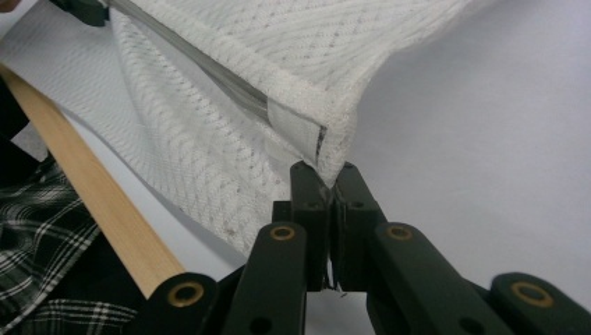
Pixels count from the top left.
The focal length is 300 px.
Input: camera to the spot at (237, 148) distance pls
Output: Depth: 15.3 cm.
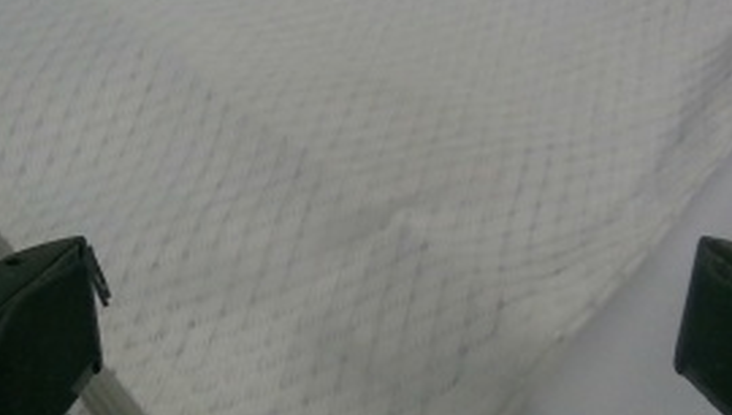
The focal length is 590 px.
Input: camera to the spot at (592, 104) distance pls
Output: Depth: 19.2 cm.
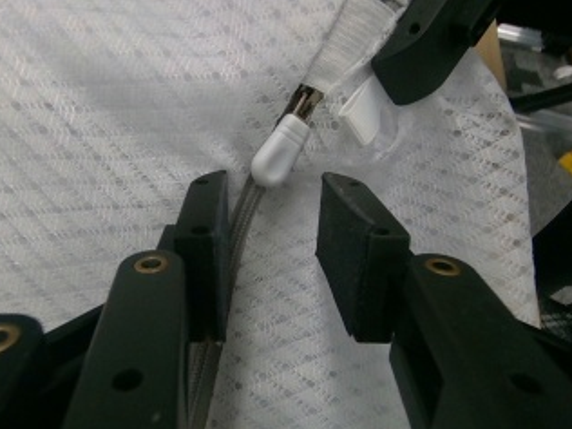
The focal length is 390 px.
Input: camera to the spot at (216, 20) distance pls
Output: Depth: 13.8 cm.
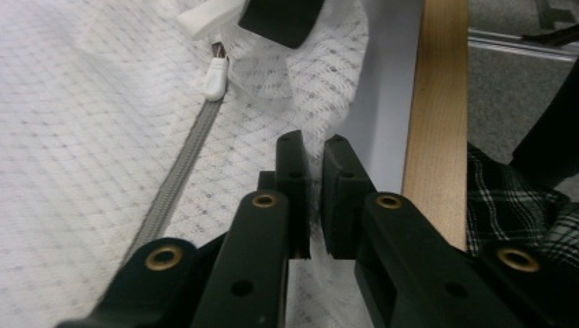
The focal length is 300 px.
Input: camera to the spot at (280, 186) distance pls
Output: Depth: 8.2 cm.
